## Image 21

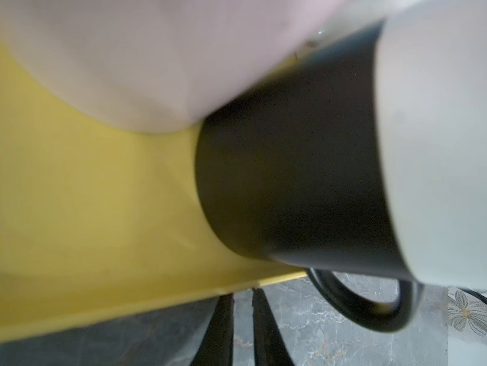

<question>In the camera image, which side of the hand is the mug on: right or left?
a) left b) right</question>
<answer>b) right</answer>
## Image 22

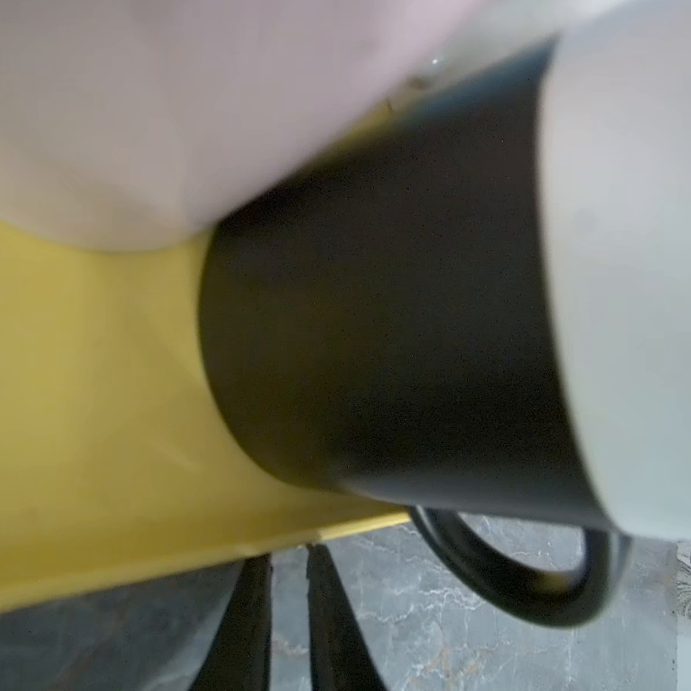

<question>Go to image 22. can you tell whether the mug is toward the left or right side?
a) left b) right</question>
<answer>b) right</answer>
